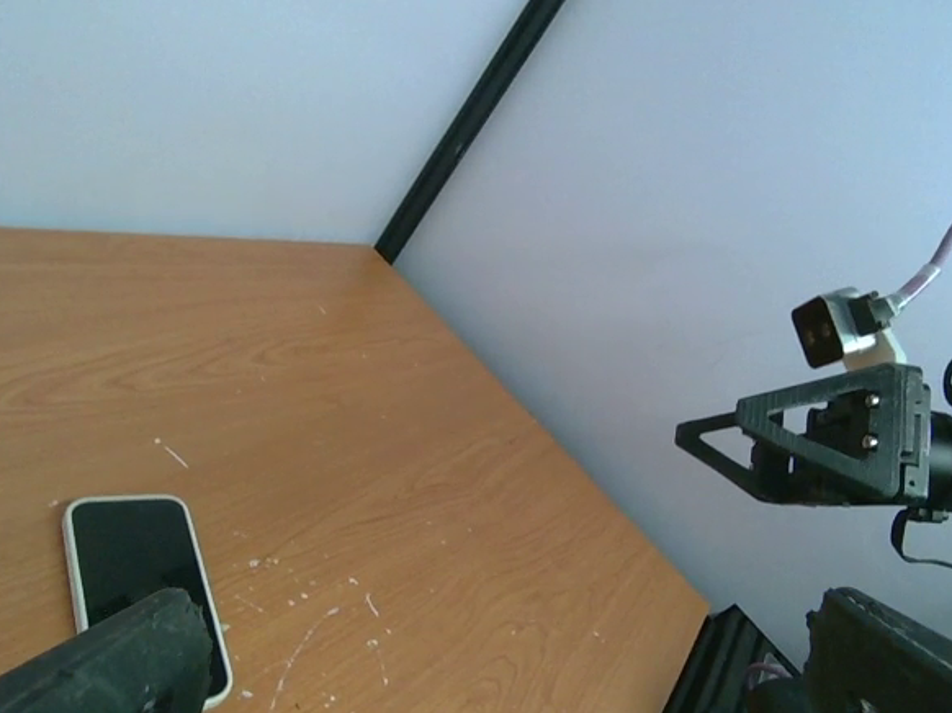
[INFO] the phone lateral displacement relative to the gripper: Left: 0.238 m
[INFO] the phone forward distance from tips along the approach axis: 0.254 m
